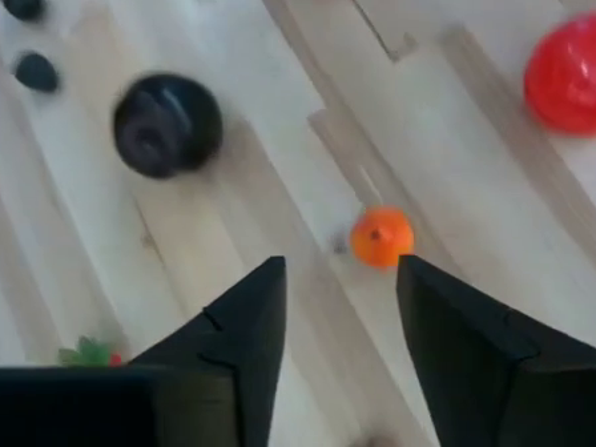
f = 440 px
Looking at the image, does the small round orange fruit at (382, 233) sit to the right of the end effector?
Yes

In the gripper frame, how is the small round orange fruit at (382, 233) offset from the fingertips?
2.6 centimeters right, 3.3 centimeters down, 10.1 centimeters forward

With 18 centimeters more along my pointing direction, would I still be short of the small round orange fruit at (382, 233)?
No

